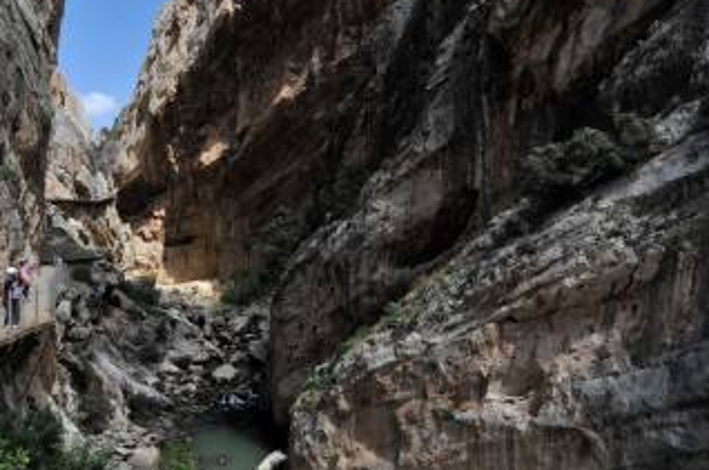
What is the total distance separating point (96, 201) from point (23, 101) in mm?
19943

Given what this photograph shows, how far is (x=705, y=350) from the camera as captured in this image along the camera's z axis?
8.70m

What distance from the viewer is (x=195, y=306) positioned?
35093 millimetres

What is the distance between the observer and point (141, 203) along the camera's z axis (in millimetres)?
44350

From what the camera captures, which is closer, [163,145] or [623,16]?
[623,16]

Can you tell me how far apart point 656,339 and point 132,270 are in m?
38.1

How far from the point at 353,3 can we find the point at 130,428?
935 inches

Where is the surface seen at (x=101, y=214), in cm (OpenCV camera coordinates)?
(-1738, -138, 3922)

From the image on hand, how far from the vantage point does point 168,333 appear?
27179mm

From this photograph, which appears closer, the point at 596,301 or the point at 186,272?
the point at 596,301

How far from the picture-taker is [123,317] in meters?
25.6

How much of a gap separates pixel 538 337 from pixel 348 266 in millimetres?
7965

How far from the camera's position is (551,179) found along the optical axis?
11.4 m

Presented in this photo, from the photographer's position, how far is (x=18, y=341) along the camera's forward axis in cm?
1171

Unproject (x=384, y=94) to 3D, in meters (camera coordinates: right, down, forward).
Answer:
(0.91, -5.00, 22.45)

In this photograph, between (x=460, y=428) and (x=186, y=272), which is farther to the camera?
(x=186, y=272)

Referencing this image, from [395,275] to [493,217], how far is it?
3367 millimetres

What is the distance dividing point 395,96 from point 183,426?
44.9 ft

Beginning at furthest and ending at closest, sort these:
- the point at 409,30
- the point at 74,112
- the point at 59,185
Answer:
the point at 74,112
the point at 59,185
the point at 409,30

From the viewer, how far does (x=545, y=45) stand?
46.4 feet

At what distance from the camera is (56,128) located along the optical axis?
38.4 metres

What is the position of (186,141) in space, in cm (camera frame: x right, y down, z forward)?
(-1171, -640, 4055)

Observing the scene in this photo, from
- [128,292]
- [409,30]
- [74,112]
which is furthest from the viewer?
[74,112]
